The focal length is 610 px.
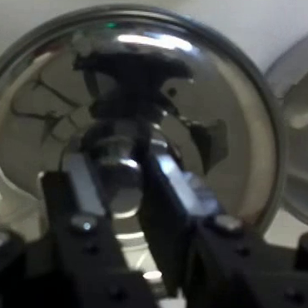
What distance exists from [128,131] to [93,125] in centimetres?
1.1

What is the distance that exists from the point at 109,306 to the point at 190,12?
0.686 feet

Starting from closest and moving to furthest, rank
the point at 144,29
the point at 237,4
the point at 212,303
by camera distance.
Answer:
the point at 212,303 < the point at 144,29 < the point at 237,4

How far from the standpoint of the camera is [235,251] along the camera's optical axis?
127 mm

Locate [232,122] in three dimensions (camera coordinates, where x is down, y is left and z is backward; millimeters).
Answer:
(-9, -22, -192)

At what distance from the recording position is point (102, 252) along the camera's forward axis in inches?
4.64

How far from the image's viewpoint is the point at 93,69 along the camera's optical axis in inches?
7.03

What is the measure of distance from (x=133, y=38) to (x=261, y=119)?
4.6 cm

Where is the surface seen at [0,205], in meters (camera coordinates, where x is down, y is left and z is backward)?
(0.017, 0.049, -0.193)

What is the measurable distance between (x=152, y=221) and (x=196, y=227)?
2.5cm

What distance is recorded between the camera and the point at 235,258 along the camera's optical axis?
12.4cm

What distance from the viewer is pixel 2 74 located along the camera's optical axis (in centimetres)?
17.7

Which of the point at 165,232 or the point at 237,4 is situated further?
the point at 237,4

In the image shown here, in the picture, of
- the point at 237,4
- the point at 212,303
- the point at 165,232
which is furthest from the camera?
the point at 237,4

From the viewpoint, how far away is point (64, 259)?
11.5cm

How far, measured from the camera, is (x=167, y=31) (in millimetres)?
180

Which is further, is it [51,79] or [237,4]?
[237,4]

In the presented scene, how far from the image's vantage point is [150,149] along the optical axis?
17.3 cm

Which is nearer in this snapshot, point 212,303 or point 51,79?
point 212,303

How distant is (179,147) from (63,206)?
54 millimetres

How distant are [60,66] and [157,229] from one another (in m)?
0.06

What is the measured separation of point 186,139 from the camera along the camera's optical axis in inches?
7.45

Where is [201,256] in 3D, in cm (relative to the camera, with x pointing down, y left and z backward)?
(2.0, -0.9, -12.8)
